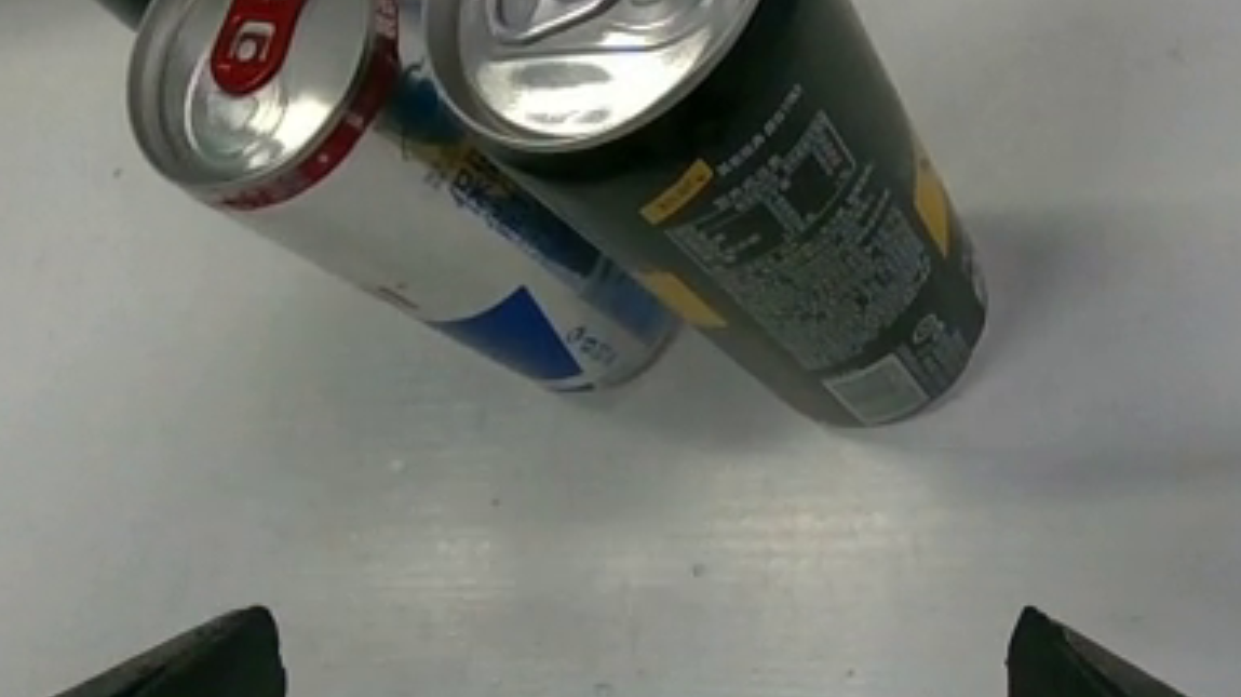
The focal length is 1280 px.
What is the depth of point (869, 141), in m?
0.200
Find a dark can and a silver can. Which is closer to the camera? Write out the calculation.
Dark can: at (646, 37), depth ≈ 16.8 cm
Silver can: at (280, 92), depth ≈ 21.0 cm
Depths: 16.8 < 21.0
Closer: dark can
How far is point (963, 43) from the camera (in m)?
0.307
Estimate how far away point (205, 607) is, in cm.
36.5
